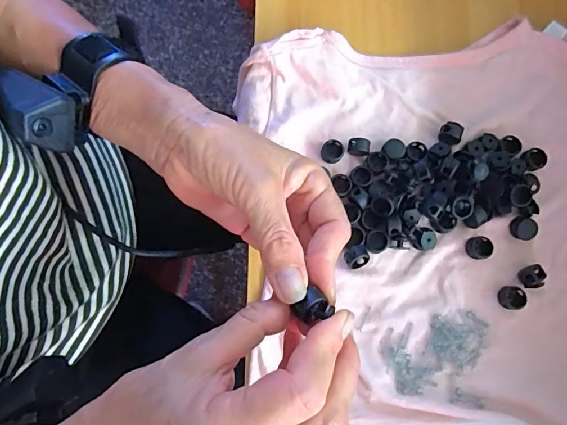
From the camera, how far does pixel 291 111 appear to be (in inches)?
12.95

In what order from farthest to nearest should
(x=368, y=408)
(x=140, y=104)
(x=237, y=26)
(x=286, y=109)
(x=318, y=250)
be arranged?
1. (x=237, y=26)
2. (x=286, y=109)
3. (x=368, y=408)
4. (x=140, y=104)
5. (x=318, y=250)

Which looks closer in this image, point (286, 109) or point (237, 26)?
point (286, 109)

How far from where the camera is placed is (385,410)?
286 millimetres

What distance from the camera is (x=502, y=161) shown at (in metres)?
0.316

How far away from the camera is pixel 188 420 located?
16.9 centimetres

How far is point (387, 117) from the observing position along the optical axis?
331 mm

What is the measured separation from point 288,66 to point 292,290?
0.205 metres

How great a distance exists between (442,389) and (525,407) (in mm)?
58

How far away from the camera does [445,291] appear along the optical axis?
30.5 cm

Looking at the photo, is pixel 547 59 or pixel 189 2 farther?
pixel 189 2

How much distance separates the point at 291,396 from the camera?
0.530ft

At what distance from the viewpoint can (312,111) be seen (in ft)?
1.083

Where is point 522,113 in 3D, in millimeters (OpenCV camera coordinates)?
(192, -79, 329)

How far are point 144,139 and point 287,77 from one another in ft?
0.441

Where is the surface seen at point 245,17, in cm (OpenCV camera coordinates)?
(-8.4, -43.0, 90.9)

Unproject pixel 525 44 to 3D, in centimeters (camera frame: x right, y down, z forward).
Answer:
(19.9, -13.8, 33.8)

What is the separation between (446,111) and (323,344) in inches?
9.32

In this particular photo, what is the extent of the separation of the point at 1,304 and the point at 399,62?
1.108 feet

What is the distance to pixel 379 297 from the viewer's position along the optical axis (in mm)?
301

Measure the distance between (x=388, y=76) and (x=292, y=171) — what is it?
0.158 metres

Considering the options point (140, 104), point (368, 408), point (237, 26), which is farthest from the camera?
point (237, 26)

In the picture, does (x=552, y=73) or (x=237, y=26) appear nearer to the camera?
(x=552, y=73)
